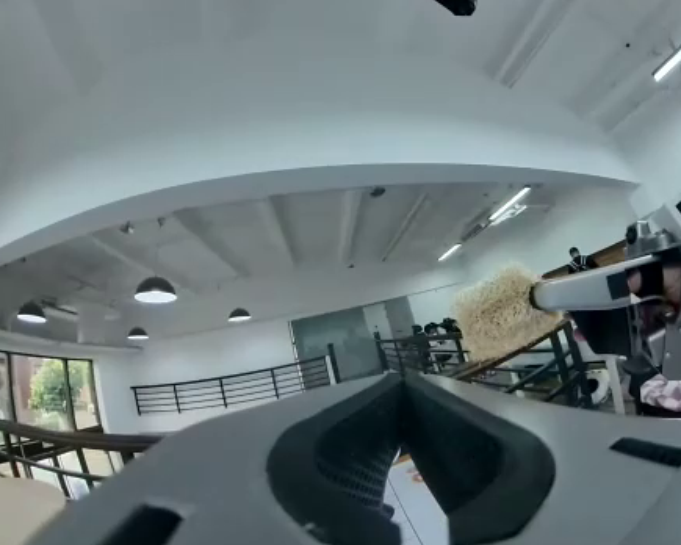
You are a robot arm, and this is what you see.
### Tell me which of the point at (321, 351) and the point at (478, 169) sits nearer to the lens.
point at (478, 169)

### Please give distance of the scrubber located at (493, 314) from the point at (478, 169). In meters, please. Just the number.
1.67

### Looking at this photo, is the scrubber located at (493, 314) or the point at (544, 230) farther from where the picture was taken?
point at (544, 230)

